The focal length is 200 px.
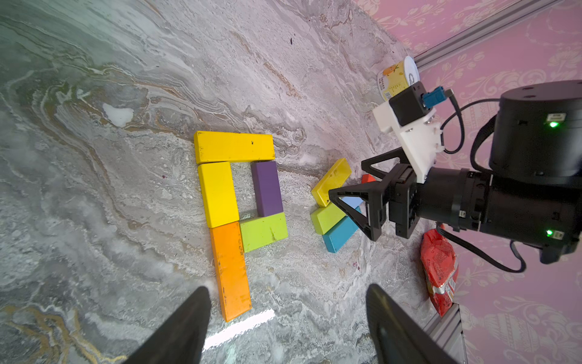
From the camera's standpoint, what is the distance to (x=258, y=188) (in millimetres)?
242

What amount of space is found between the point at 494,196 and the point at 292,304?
241mm

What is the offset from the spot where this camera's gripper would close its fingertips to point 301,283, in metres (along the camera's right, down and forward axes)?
(0.017, 0.081, 0.180)

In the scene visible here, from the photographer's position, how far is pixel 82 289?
152mm

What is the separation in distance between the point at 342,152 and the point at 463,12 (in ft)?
1.675

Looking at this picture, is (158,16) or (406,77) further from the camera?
(406,77)

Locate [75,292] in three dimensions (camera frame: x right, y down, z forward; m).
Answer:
(-0.157, 0.079, 0.150)

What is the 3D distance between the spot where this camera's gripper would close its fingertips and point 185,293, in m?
0.147

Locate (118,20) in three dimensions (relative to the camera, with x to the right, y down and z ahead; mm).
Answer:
(-156, -136, 187)

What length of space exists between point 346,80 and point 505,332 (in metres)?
0.753

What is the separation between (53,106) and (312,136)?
0.275 m

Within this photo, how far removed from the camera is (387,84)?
462 millimetres

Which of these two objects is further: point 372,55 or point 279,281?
point 372,55

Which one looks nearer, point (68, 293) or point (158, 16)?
point (68, 293)

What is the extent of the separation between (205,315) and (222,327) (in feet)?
0.491

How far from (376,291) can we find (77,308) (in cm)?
20.8

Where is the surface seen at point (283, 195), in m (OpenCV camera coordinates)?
(-0.006, 0.021, 0.276)

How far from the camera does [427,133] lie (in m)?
0.228

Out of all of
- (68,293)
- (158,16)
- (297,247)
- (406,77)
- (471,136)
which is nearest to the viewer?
(68,293)

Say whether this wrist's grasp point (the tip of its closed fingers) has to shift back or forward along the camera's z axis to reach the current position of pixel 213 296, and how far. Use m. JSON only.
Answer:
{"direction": "forward", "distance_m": 0.113}

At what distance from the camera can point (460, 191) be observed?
0.657ft

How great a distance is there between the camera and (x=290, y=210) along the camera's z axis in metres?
0.280

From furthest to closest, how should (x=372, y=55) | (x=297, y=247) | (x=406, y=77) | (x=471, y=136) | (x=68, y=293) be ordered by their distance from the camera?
(x=471, y=136) > (x=372, y=55) > (x=406, y=77) > (x=297, y=247) > (x=68, y=293)

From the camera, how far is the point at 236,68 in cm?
25.6

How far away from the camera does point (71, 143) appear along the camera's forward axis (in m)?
0.159

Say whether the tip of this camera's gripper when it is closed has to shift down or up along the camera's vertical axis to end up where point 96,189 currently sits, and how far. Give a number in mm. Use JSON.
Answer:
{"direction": "up", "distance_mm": 43}

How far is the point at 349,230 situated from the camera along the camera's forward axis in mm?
326
